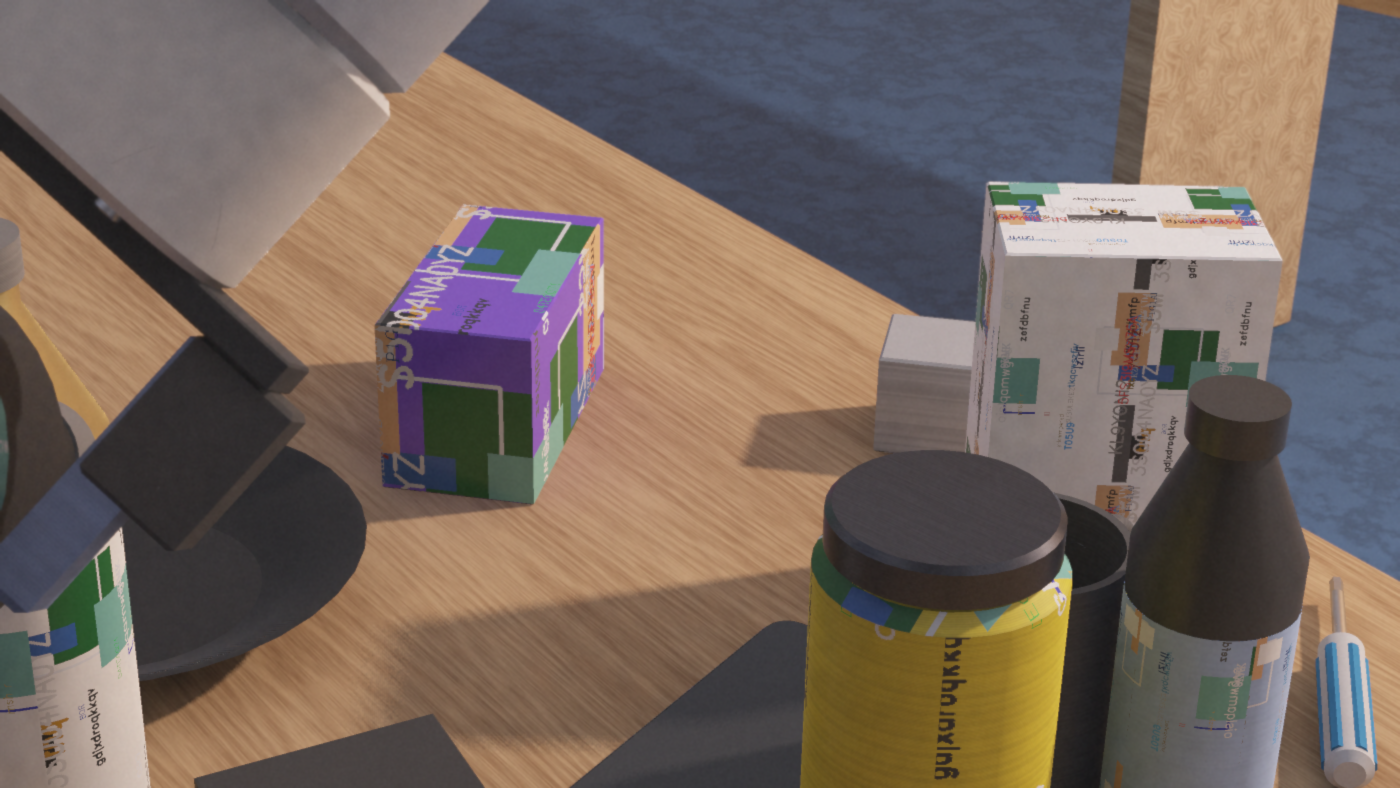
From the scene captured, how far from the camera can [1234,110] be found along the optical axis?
247.3 cm

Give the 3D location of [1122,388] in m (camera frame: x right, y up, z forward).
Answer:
(0.150, 0.002, 0.838)

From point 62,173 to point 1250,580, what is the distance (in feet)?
1.39

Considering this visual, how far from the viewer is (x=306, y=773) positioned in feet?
2.53

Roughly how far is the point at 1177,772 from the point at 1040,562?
0.12 metres

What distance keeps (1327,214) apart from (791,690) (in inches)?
89.72

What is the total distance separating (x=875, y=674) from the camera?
65.9cm

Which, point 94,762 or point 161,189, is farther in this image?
point 94,762

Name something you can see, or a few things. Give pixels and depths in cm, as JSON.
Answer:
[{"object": "box", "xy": [491, 353], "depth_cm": 93.8}, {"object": "block", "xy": [924, 385], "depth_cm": 99.3}]

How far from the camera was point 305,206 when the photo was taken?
39.4cm

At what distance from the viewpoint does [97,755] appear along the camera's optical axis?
2.386 feet

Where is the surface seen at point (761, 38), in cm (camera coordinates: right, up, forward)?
(9.2, 52.9, 351.7)

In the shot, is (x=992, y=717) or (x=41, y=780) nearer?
(x=992, y=717)

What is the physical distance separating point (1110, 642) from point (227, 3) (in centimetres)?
45.8

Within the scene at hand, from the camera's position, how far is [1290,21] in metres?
2.47

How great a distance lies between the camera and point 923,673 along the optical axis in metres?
0.65

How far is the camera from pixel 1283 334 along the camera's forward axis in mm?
2657

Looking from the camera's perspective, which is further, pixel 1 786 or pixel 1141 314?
pixel 1141 314
